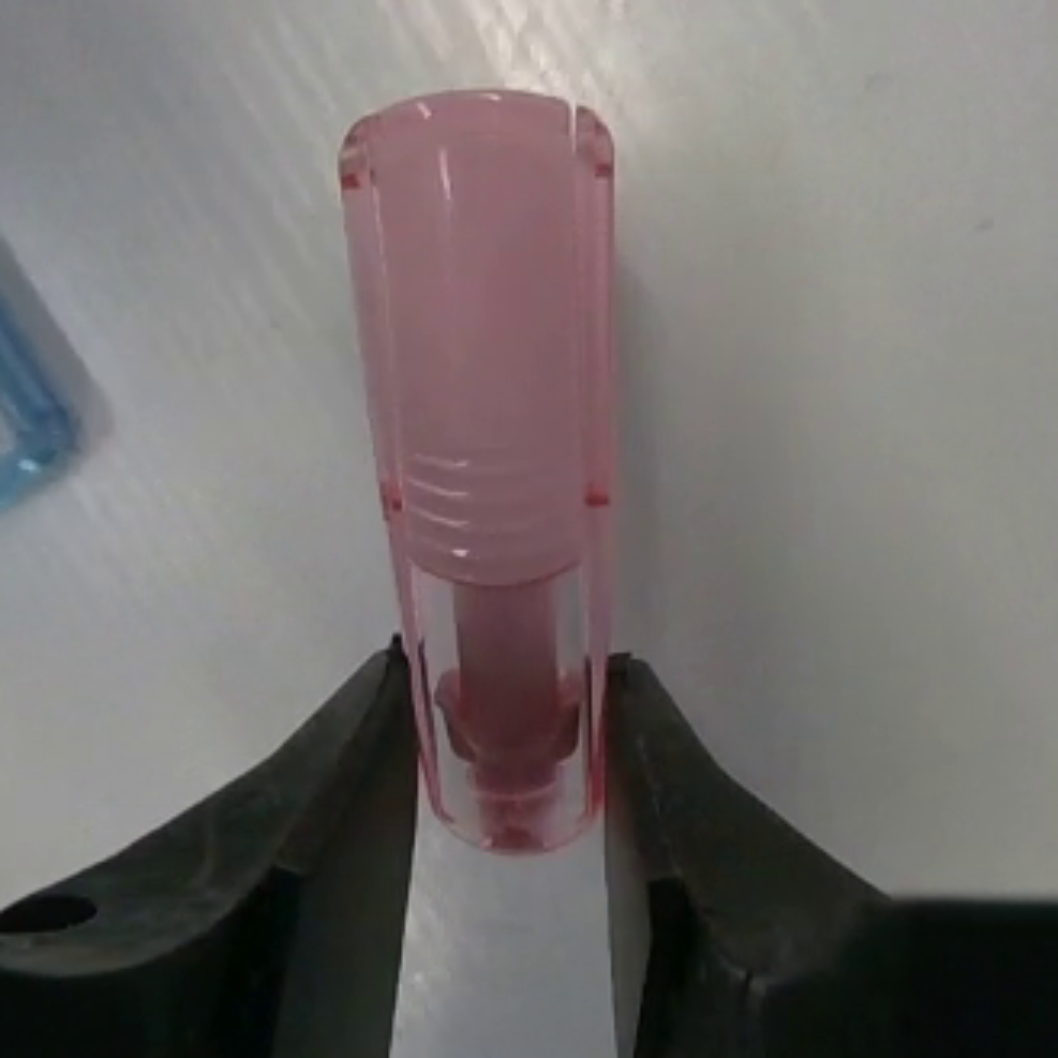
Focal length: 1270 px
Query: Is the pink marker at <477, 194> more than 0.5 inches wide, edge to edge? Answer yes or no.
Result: Yes
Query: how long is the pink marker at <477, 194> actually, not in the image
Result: 3.1 inches
